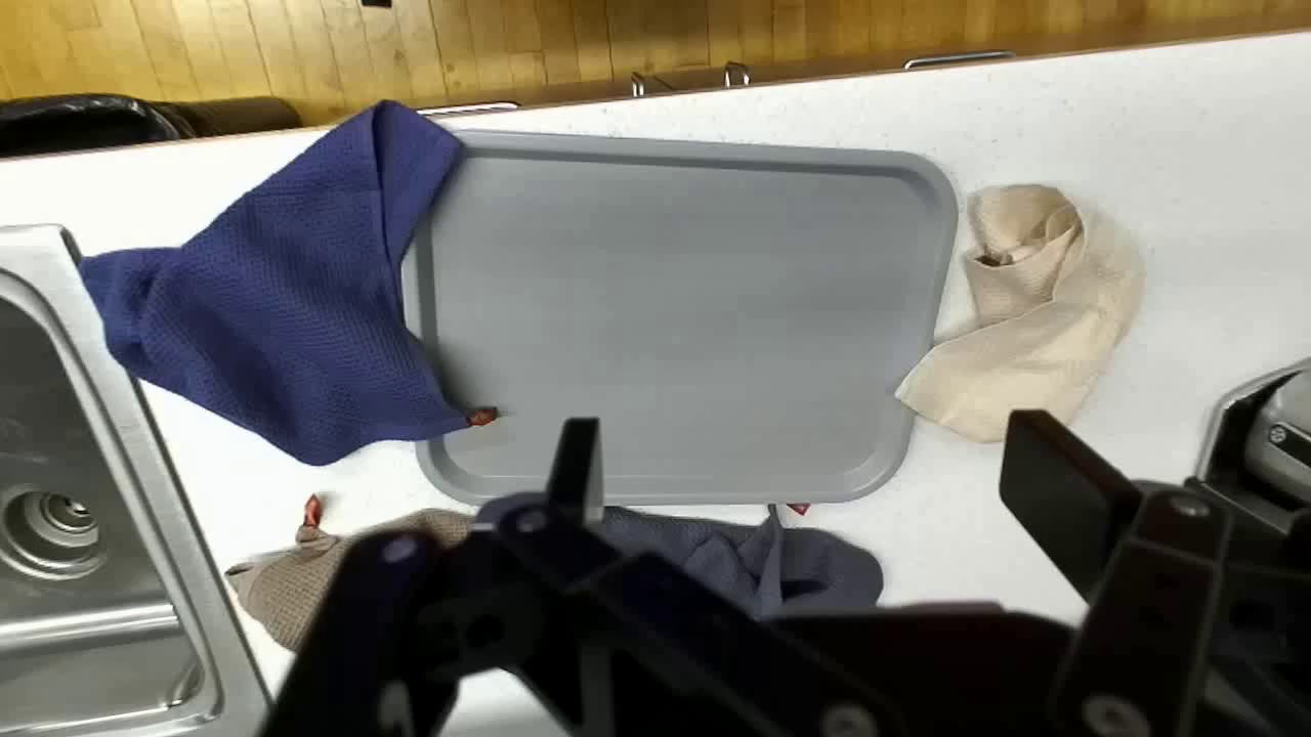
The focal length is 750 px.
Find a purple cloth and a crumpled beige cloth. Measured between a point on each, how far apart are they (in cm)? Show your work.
Purple cloth: pixel (298, 308), depth ≈ 52.1 cm
Crumpled beige cloth: pixel (1045, 317), depth ≈ 57.2 cm
Gap in the image plane ≈ 54.6 cm
Depth gap = 57.2 - 52.1 = 5.1 cm
Distance = sqrt(gap in the image plane^2 + depth gap^2) = sqrt(54.6^2 + 5.1^2) = 54.8 cm
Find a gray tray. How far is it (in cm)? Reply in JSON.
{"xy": [667, 288], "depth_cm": 58.1}
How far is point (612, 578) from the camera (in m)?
0.094
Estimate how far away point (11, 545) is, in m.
0.766
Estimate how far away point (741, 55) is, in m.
1.342
